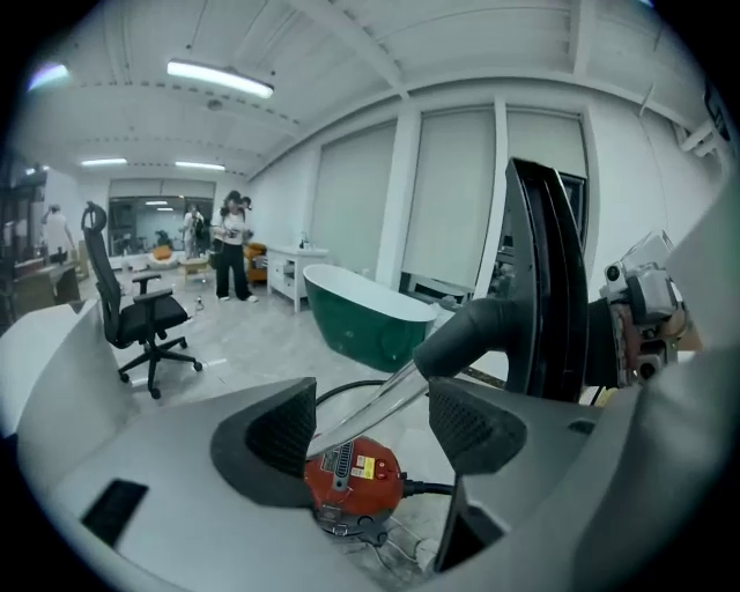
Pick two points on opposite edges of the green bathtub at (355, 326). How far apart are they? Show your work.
Actual size ≈ 78.2 cm
Edge pixels: (343, 356), (375, 282)
Apparent size = √((375 − 343)² + (356 − 282)²) = 81 px
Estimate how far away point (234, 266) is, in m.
2.008
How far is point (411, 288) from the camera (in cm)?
224.4
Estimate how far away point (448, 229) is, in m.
1.510
